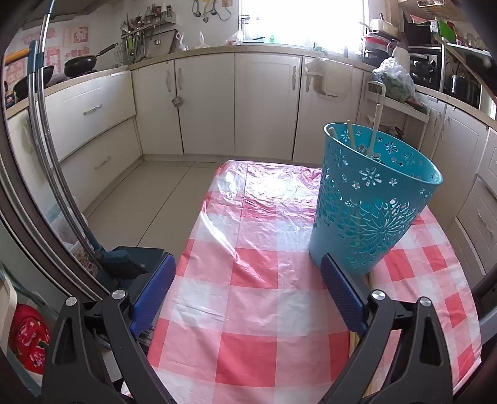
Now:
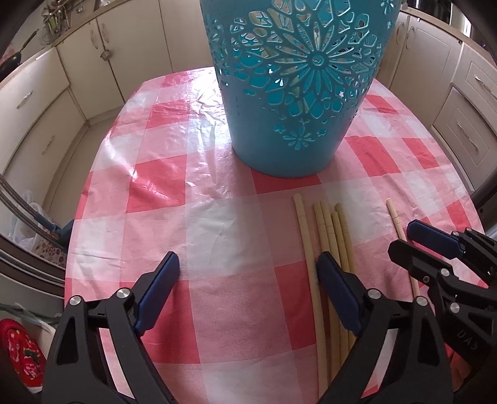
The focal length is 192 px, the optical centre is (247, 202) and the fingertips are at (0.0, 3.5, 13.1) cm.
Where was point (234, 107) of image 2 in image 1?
[326, 238]
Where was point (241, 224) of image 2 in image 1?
[313, 307]
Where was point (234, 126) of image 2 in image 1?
[321, 245]
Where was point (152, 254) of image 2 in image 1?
[252, 318]
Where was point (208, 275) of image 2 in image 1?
[290, 335]
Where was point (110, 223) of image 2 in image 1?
[214, 288]
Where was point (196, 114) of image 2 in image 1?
[281, 216]
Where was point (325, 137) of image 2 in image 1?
[371, 262]
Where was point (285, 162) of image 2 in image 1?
[344, 272]
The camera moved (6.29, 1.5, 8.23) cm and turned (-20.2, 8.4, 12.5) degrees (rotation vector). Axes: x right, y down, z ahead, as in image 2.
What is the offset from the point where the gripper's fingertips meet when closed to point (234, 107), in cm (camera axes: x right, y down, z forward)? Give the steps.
In image 1: (326, 238)
Lens distortion: too large to triangulate
Depth ≈ 11.4 cm
Right of the camera ≈ -0.9 cm
Down from the camera ≈ -6.1 cm
From the fingertips = (right, down, depth) - fingertips = (-0.9, -6.1, 11.4) - (0.0, 3.5, 13.1) = (-0.9, -9.6, -1.7) cm
Between the fingers? no
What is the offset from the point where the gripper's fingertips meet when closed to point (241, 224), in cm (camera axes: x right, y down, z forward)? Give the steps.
In image 1: (313, 307)
Lens distortion: too large to triangulate
Depth ≈ 13.2 cm
Right of the camera = (x - centre x) × depth / focal length = (241 - 247) × 13.2 / 192 = -0.4 cm
Down from the camera = (y - centre y) × depth / focal length = (224 - 202) × 13.2 / 192 = 1.5 cm
From the fingertips = (right, down, depth) - fingertips = (-0.4, 1.5, 13.2) - (0.0, 3.5, 13.1) = (-0.4, -2.0, 0.1) cm
Between the fingers? maybe
